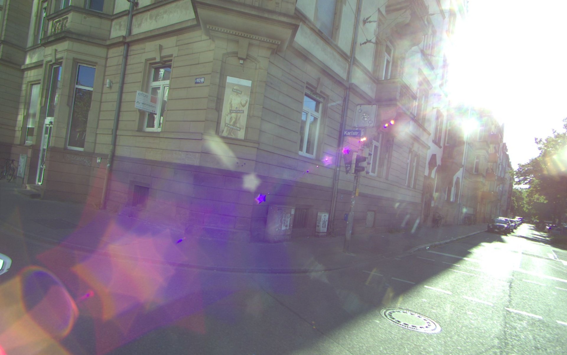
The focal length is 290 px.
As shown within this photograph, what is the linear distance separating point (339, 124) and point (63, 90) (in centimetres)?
966

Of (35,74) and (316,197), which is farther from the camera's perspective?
(35,74)

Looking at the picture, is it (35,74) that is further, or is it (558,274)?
(35,74)

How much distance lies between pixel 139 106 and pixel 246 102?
154 inches

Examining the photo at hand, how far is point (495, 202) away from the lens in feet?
193

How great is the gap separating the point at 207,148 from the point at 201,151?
0.30 m

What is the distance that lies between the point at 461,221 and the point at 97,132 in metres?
34.1

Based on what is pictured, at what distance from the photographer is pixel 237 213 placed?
744 centimetres

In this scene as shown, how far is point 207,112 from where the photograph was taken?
7367mm

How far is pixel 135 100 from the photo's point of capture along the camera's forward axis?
932 centimetres

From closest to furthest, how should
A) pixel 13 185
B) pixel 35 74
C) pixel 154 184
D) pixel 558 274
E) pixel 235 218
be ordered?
pixel 235 218, pixel 154 184, pixel 558 274, pixel 13 185, pixel 35 74

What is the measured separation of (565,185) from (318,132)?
147 ft

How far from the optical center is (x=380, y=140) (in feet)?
45.7

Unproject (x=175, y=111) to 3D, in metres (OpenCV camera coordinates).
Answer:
(-3.08, -2.01, 8.22)

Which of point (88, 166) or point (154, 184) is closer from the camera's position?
point (154, 184)

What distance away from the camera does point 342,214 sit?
11.1 m

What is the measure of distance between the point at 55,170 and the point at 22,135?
23.4ft

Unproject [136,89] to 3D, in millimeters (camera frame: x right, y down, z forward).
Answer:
(-4751, -2948, 9342)

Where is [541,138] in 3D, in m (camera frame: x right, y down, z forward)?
(37.03, -6.50, 42.06)

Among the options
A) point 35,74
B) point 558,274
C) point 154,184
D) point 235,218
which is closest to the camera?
point 235,218

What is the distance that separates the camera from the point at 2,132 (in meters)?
14.4

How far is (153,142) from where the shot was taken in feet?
28.5

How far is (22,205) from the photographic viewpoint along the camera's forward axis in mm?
7547
